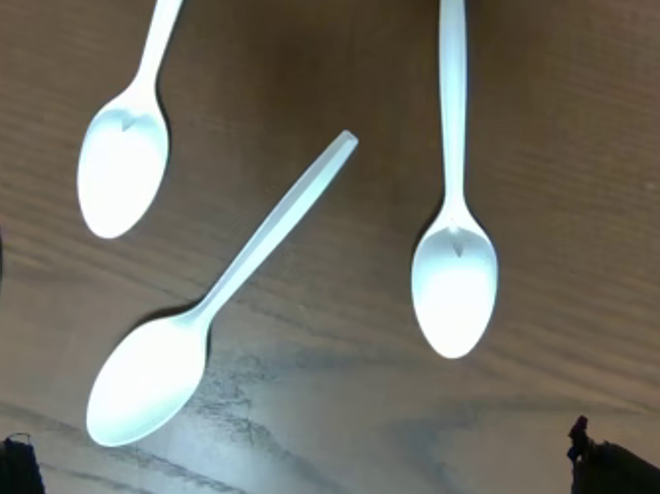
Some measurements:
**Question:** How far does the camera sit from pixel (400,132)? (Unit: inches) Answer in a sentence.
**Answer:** The camera is separated from pixel (400,132) by 11.1 inches.

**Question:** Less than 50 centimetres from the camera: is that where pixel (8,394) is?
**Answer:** yep

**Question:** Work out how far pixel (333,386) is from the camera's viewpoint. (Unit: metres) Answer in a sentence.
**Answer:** In camera coordinates, pixel (333,386) has a depth of 0.285 metres.

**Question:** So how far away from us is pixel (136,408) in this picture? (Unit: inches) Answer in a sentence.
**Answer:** The camera is separated from pixel (136,408) by 11.0 inches.

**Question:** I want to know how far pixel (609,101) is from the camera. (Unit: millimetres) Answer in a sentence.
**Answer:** The estimated depth of pixel (609,101) from the camera is 286 millimetres.

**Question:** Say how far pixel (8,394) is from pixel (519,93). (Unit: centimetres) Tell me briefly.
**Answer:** Straight-line distance, pixel (8,394) to pixel (519,93): 26.2 centimetres.

